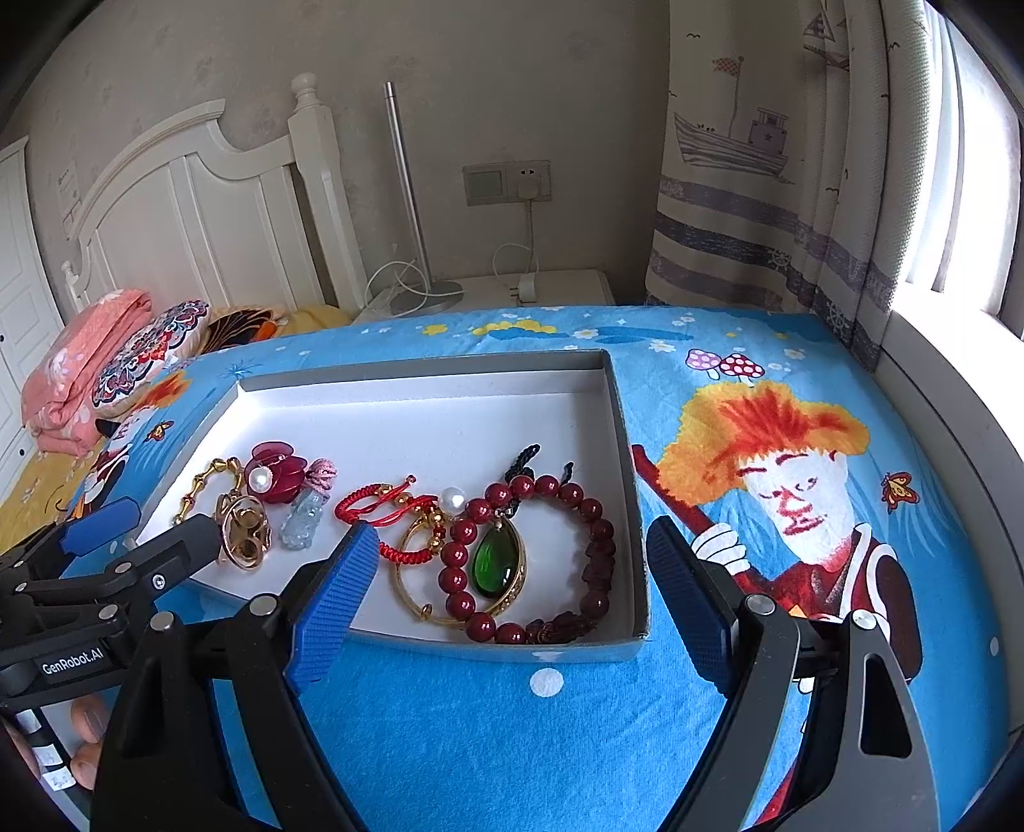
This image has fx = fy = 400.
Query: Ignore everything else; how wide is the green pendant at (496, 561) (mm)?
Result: Around 20 millimetres, I'd say.
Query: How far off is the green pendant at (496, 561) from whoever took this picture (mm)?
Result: 162 millimetres.
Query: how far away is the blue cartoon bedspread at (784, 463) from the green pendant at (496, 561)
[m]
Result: I get 0.173 metres.
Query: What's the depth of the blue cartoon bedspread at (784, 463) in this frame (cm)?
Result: Around 19.2 centimetres.
